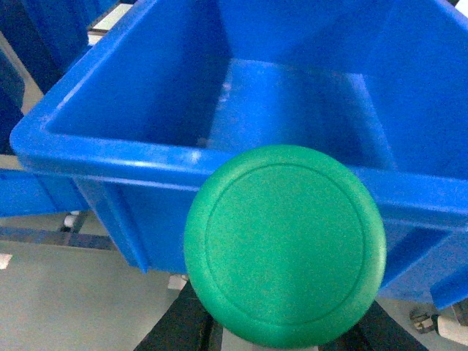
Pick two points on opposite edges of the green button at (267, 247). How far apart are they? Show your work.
Physical span: about 4.5 cm
Opposite edges: (183, 247), (385, 247)
Span in pixels = 385 - 183 = 202 px
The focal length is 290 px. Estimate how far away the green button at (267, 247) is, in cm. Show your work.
Distance from the camera = focal length * physical span / span in pixels = 290 * 4.5 / 202 = 6.5 cm
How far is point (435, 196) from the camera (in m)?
0.138
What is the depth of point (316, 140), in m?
0.437
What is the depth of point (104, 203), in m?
0.182
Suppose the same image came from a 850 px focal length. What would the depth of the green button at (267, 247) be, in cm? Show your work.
Distance from the camera = focal length * physical span / span in pixels = 850 * 4.5 / 202 = 18.9 cm
